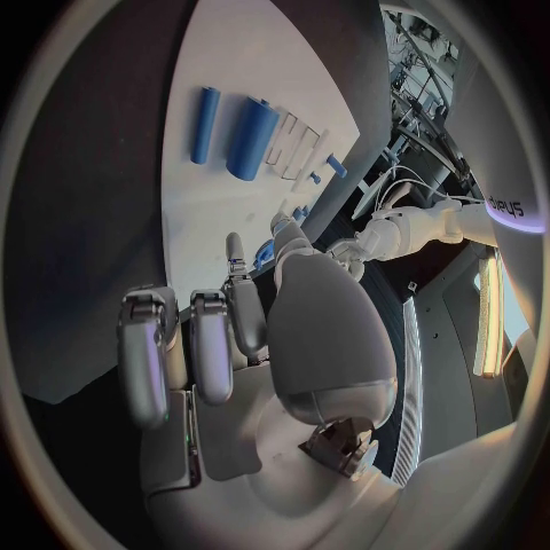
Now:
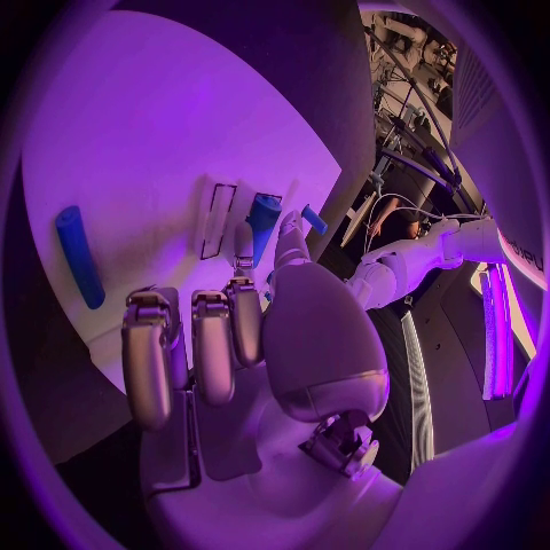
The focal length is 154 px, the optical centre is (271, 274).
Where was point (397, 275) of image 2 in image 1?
[401, 232]
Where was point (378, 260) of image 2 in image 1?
[387, 218]
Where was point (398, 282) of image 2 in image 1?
[402, 239]
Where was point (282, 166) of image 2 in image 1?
[320, 115]
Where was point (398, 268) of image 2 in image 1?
[403, 228]
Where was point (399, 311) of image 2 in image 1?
[402, 295]
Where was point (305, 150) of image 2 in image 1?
[335, 108]
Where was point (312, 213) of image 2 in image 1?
[335, 161]
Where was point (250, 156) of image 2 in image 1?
[304, 101]
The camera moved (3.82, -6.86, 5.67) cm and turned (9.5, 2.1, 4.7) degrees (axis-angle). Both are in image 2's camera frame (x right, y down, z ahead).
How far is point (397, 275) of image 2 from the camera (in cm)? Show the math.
Match in image 1: (401, 232)
Lens distortion: too large to triangulate
Estimated depth ~ 29.4 cm
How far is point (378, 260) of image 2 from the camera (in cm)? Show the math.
Match in image 1: (387, 218)
Lens distortion: too large to triangulate
Estimated depth ~ 33.1 cm
